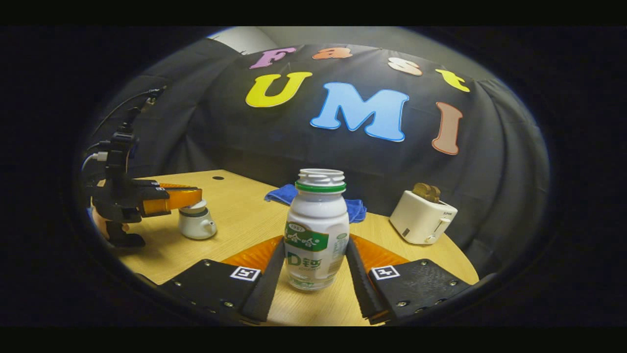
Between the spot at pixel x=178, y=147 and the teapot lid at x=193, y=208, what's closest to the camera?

teapot lid at x=193, y=208

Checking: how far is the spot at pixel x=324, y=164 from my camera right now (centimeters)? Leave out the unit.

61.7

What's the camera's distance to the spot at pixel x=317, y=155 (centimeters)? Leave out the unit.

62.0

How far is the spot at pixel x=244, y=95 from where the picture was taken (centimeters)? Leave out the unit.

70.3

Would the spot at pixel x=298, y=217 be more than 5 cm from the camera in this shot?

yes

